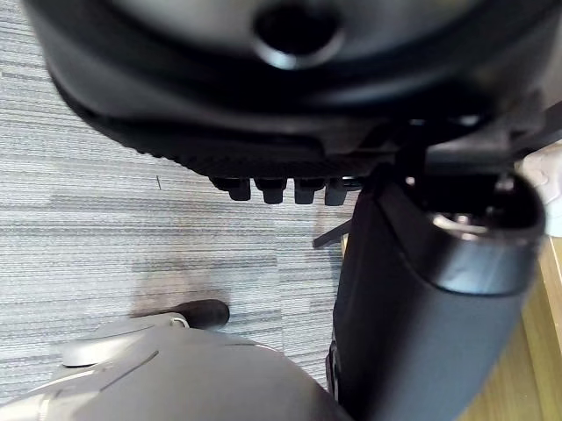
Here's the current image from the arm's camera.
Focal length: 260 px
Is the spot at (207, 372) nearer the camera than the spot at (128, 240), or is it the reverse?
spot at (207, 372)
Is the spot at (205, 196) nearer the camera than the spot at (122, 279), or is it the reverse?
spot at (122, 279)
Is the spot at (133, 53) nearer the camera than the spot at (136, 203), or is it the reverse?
spot at (133, 53)
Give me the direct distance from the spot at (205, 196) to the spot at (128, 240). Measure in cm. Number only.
16.9
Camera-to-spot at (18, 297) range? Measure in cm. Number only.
43.5
